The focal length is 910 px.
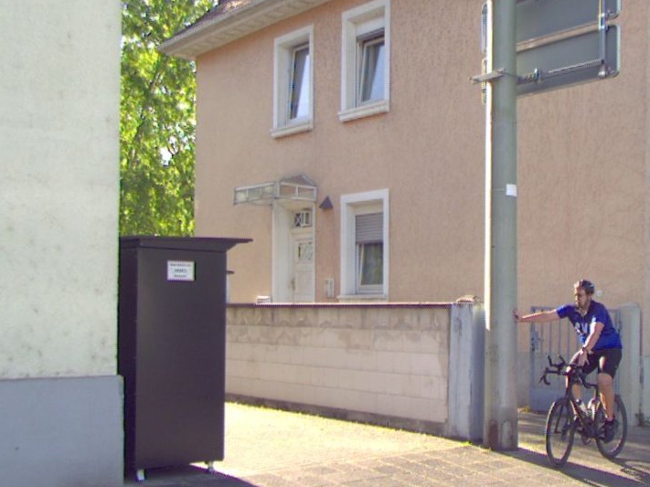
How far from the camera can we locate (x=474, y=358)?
979 centimetres

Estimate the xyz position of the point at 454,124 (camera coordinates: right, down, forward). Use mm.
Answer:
(2115, -1855, 14907)

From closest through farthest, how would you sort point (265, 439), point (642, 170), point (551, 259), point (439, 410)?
1. point (265, 439)
2. point (439, 410)
3. point (642, 170)
4. point (551, 259)

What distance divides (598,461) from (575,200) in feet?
16.3

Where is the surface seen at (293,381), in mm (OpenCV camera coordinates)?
(-434, 1820, 12312)

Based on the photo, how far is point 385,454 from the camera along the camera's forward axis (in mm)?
8696

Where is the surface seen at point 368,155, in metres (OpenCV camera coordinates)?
(0.80, -1.51, 16.53)

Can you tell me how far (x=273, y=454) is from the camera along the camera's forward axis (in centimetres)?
855

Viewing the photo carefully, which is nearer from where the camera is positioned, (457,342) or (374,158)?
(457,342)

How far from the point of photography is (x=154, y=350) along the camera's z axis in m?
7.47

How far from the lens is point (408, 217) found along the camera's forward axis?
51.4 feet

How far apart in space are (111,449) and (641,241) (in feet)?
26.1

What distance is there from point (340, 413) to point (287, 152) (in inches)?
319

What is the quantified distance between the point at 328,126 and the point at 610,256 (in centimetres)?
669

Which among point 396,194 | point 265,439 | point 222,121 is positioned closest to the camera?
point 265,439

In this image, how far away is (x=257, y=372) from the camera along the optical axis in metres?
13.0

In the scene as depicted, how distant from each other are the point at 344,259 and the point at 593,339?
8.23 m

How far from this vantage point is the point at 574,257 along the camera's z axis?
42.5ft

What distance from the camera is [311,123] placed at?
702 inches

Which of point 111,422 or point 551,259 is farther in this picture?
point 551,259

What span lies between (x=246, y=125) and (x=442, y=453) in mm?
12081

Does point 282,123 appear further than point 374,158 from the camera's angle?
Yes

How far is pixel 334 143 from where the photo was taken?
17281mm
